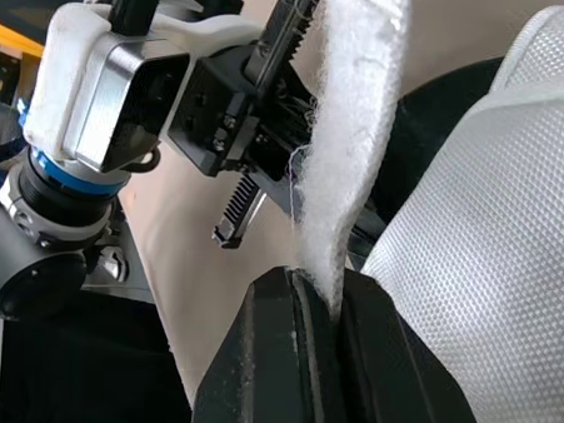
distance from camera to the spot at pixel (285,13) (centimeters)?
It's about 18.2 cm away.
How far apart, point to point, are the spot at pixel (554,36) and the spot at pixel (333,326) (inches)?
They're about 4.7 in apart.
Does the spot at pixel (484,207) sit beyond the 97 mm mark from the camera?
Yes.
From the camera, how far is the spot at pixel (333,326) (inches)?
I'd estimate 2.8 in.
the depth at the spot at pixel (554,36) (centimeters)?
That's 14.2 cm.
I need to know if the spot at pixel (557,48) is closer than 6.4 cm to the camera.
No.
